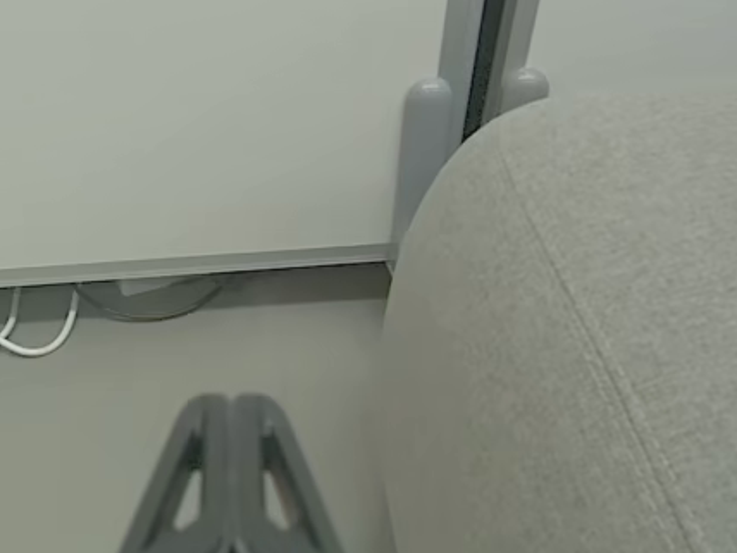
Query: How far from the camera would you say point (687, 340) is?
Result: 29.9 cm
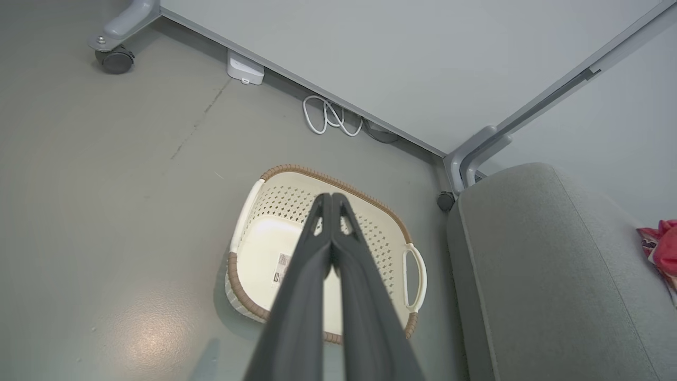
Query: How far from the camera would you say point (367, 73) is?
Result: 67.4 cm
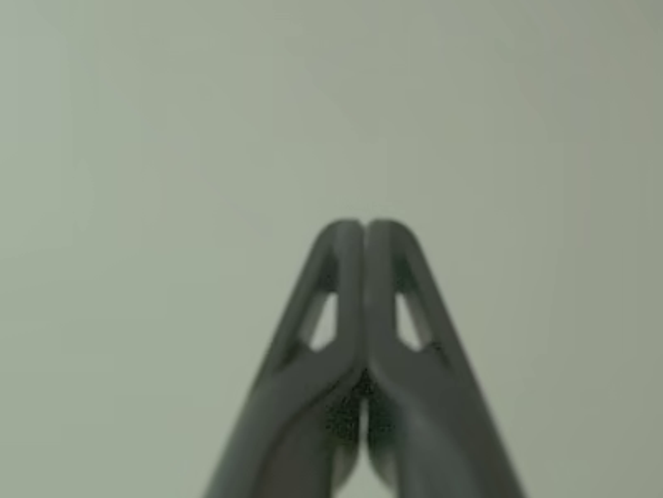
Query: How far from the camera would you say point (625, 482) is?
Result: 85.4 cm
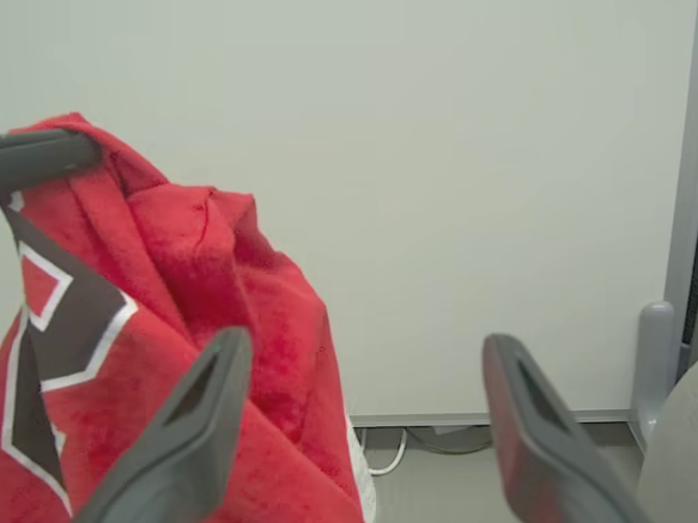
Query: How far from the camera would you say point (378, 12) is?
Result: 61.2 cm
